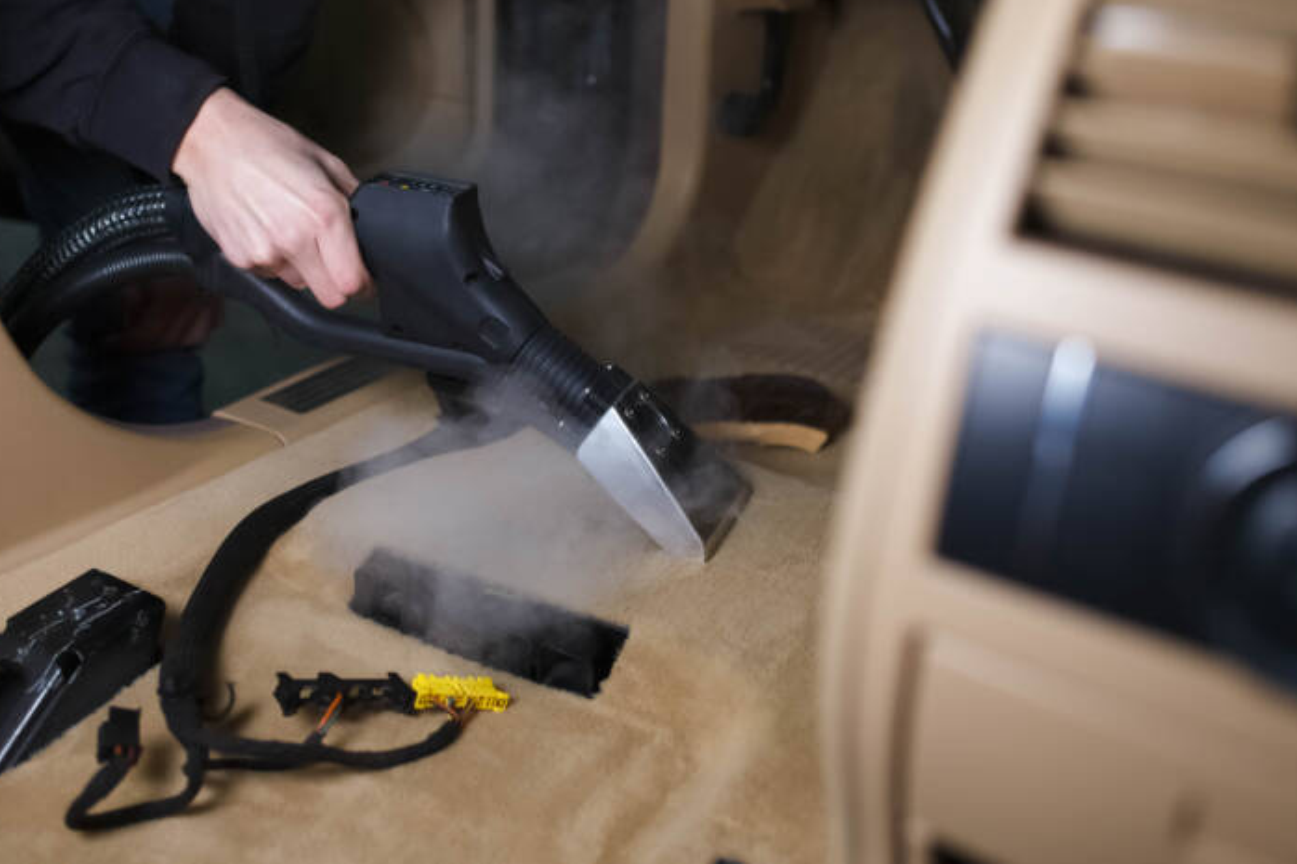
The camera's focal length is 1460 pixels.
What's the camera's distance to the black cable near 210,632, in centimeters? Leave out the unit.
74.0

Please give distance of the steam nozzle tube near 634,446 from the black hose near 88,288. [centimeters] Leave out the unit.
38.3

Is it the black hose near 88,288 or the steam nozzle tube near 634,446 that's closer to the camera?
steam nozzle tube

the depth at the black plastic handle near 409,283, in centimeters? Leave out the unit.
76.7

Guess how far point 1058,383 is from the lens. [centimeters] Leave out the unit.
40.2

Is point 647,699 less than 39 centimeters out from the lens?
nope

